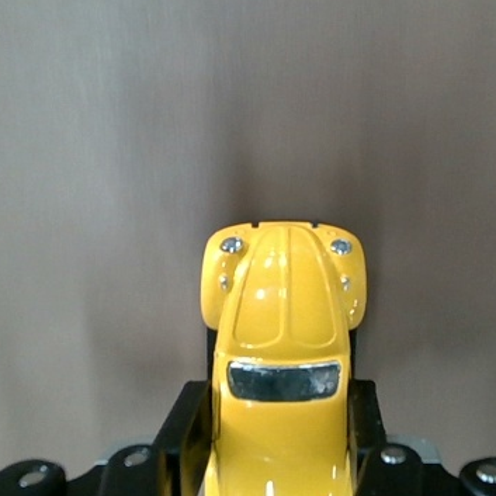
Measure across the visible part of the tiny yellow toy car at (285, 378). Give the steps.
Actual size ≈ 3.6 cm
Endpoints: (212, 378), (349, 378)
Size in pixels = 349 − 212 = 137 px
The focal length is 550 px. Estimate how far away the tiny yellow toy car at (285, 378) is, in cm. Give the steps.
Depth = focal length × actual size / size in pixels = 550 × 3.6 / 137 = 14.5 cm
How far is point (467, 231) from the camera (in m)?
0.168
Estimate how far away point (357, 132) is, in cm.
15.9
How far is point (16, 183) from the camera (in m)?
0.152
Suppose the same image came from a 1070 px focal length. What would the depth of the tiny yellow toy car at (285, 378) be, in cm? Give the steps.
Depth = focal length × actual size / size in pixels = 1070 × 3.6 / 137 = 28.1 cm
